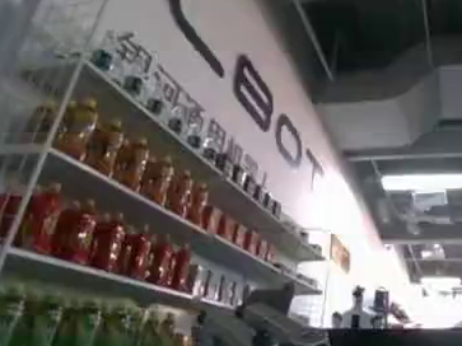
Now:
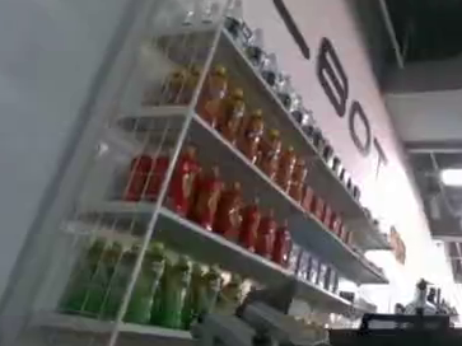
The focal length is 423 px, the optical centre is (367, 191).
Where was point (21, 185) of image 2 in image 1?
out of view
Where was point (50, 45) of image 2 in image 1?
out of view
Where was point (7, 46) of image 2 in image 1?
out of view
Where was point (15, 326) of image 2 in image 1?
out of view
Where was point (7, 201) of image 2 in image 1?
out of view
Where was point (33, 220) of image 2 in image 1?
out of view
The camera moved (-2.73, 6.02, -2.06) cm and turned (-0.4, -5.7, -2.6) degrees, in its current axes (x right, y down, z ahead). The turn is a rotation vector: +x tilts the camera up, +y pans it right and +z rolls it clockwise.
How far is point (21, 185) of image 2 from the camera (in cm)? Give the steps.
Match in image 1: out of view, so can't triangulate
Estimated depth ≈ 104.4 cm
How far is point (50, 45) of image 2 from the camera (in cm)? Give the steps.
Match in image 1: out of view, so can't triangulate
Estimated depth ≈ 110.2 cm
